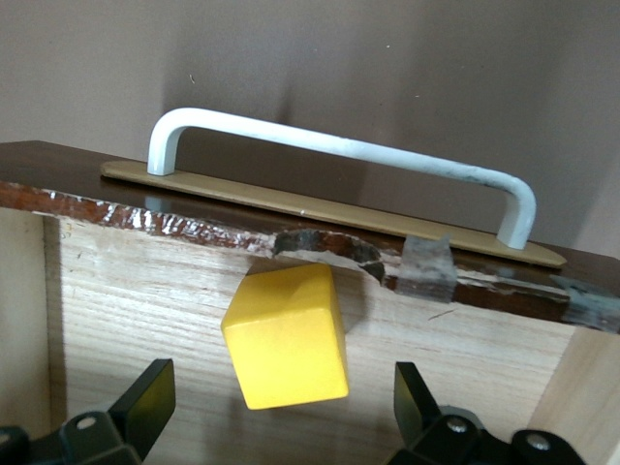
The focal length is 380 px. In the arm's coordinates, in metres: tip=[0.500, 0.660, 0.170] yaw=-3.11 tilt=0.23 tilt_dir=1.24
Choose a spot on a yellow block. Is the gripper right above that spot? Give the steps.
Yellow block: at (283, 329)
Spot straight below the gripper: (288, 365)
Offset right in the picture ~ -0.001 m
Offset up in the picture ~ 0.018 m
Picture right, in the arm's axes = (cos(yaw), sin(yaw)) = (cos(-3.11), sin(-3.11)) = (-1.000, -0.032)
Picture up, in the arm's axes = (-sin(yaw), cos(yaw)) = (0.032, -1.000)
Move = offset right * picture right + offset up * picture up = -0.001 * (-1.000, -0.032) + 0.018 * (0.032, -1.000) = (0.002, -0.018) m
New position = tip + move = (0.500, 0.660) + (0.002, -0.018) = (0.502, 0.642) m
Distance to move = sqrt(0.002**2 + (-0.018)**2) = 0.018 m
Lined up (within 0.02 m)? 0.018 < 0.02, so yes
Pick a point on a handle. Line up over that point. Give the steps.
Handle: at (519, 215)
Spot straight below the gripper: (288, 365)
Offset right in the picture ~ 0.099 m
Offset up in the picture ~ 0.064 m
Picture right, in the arm's axes = (cos(yaw), sin(yaw)) = (cos(-3.11), sin(-3.11)) = (-1.000, -0.032)
Picture up, in the arm's axes = (-sin(yaw), cos(yaw)) = (0.032, -1.000)
Move = offset right * picture right + offset up * picture up = 0.099 * (-1.000, -0.032) + 0.064 * (0.032, -1.000) = (-0.097, -0.067) m
New position = tip + move = (0.500, 0.660) + (-0.097, -0.067) = (0.403, 0.593) m
Distance to move = sqrt((-0.097)**2 + (-0.067)**2) = 0.118 m
Lined up before moving (within 0.02 m)? 0.118 >= 0.02, so no
